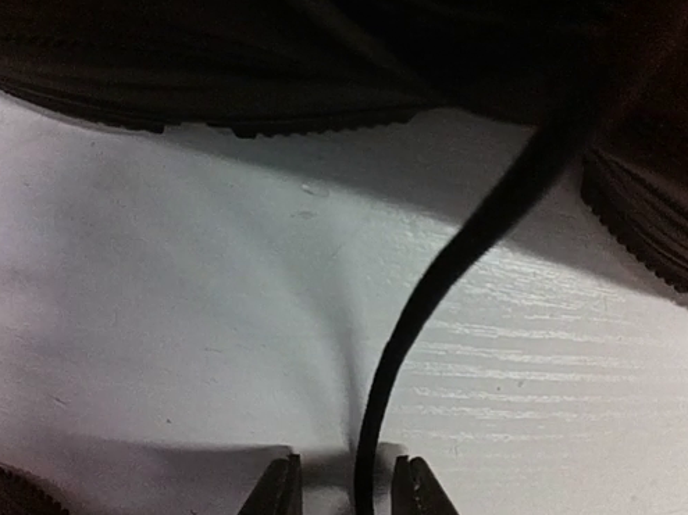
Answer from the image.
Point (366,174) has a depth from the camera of 9.2cm.
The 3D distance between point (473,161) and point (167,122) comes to 6.1cm.
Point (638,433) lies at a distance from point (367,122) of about 10.3cm.
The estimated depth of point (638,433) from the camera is 10.1cm.
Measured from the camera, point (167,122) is 8.5cm away.
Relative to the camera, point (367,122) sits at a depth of 8.9cm.
